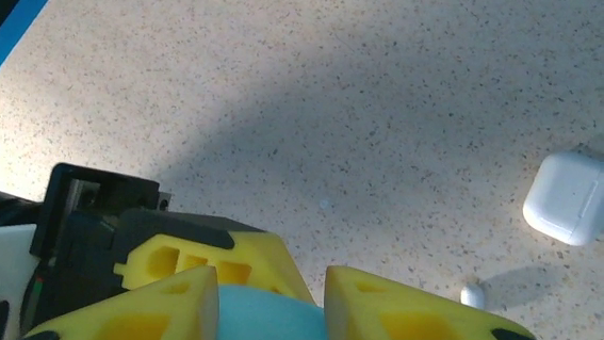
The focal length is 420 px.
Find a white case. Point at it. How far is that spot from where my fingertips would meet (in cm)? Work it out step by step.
Where the fingertips would meet: at (270, 287), depth: about 9.3 cm
White case: at (567, 197), depth: about 27.1 cm
Ahead = object depth - fingertip depth = 27.1 - 9.3 = 17.8 cm
Right of the fingertips: about 19.8 cm
Down from the fingertips: about 0.8 cm
Distance = sqrt(ahead^2 + right^2 + down^2) = sqrt(17.8^2 + 19.8^2 + 0.8^2) = 26.6 cm
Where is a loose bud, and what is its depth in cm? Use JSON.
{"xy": [472, 295], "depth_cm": 28.0}
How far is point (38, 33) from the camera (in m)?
0.534
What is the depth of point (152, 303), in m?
0.072
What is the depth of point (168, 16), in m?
0.465
